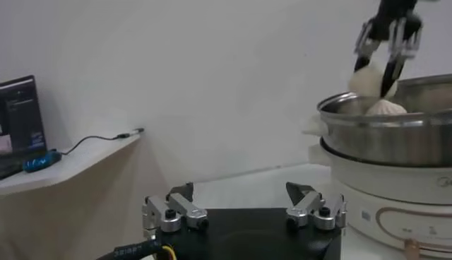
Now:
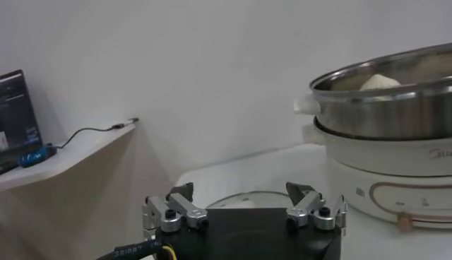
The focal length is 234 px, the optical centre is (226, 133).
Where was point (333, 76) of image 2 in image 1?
[341, 98]
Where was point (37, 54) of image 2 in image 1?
[50, 62]
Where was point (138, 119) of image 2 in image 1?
[143, 130]
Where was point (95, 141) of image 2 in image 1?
[100, 149]
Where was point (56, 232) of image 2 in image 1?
[50, 240]
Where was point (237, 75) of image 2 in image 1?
[244, 92]
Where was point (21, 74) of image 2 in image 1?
[32, 79]
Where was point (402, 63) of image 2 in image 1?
[407, 90]
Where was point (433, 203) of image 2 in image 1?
[442, 232]
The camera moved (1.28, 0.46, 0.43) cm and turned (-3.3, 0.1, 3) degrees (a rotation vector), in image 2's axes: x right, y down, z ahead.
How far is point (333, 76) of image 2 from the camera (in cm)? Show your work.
Match in image 1: (341, 98)
Lens distortion: small
Corrected for the turn = (341, 98) rotated by (3.3, -0.1, -3) degrees = (339, 78)
Shift in x = 339 - 333 = 6 px, too small to triangulate
Depth by eye: about 50.2 cm
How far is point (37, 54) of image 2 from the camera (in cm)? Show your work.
Match in image 1: (50, 62)
Lens distortion: small
Corrected for the turn = (50, 62) rotated by (3.3, -0.1, -3) degrees = (42, 56)
Shift in x = 42 - 37 = 5 px, too small to triangulate
Depth by eye: about 73.9 cm
